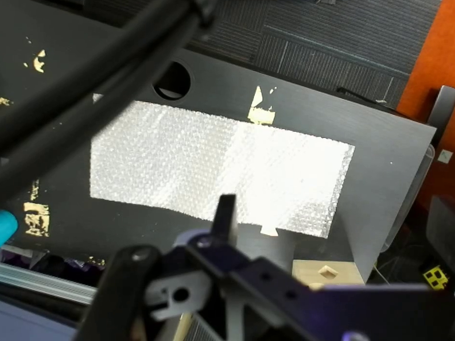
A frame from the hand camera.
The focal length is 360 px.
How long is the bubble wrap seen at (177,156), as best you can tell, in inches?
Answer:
Roughly 20.2 inches.
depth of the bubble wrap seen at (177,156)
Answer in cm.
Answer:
Roughly 71.4 centimetres.
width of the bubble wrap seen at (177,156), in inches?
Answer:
Roughly 8.7 inches.
